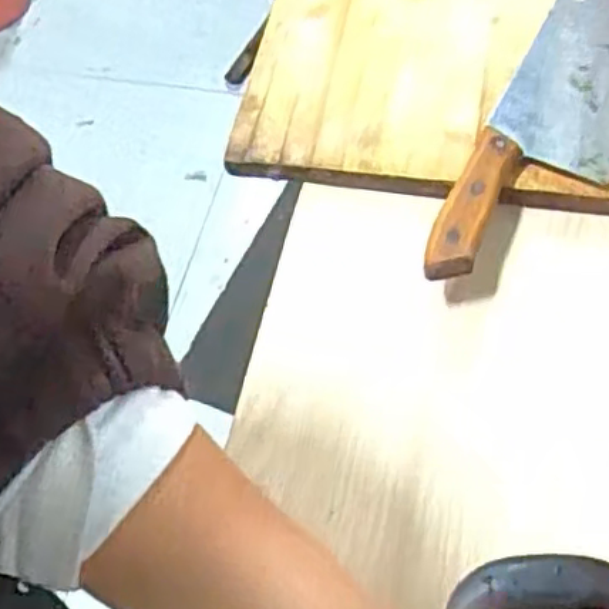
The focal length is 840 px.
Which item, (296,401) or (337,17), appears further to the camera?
(337,17)

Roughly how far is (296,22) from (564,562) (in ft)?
1.53

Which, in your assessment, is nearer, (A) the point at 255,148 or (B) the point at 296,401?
(B) the point at 296,401

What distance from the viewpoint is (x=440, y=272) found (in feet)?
1.61

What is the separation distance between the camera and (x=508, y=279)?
529mm

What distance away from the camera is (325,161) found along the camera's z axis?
0.56m

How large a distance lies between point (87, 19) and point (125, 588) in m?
1.63

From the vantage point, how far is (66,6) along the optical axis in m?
1.71

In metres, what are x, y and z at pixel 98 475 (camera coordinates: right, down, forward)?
(-0.057, 0.048, 0.248)

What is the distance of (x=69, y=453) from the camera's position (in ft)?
0.80

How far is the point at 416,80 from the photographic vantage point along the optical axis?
1.969 feet

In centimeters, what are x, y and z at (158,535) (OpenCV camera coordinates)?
(-4.1, 6.6, 25.4)

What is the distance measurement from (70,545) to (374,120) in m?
0.40

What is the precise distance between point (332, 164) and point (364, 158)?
24 millimetres

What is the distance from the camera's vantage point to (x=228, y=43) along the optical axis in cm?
164.5

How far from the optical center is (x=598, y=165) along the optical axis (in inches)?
21.07

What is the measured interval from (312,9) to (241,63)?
1.00 meters

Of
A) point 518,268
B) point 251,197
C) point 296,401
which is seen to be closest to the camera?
point 296,401

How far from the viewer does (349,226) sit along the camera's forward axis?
1.828 feet

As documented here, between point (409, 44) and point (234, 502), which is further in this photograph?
point (409, 44)

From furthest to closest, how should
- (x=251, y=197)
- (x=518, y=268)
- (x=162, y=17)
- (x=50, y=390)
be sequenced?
(x=162, y=17) → (x=251, y=197) → (x=518, y=268) → (x=50, y=390)

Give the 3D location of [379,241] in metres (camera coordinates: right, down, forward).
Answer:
(0.049, -0.042, 0.547)

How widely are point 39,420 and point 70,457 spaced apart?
1.4 cm
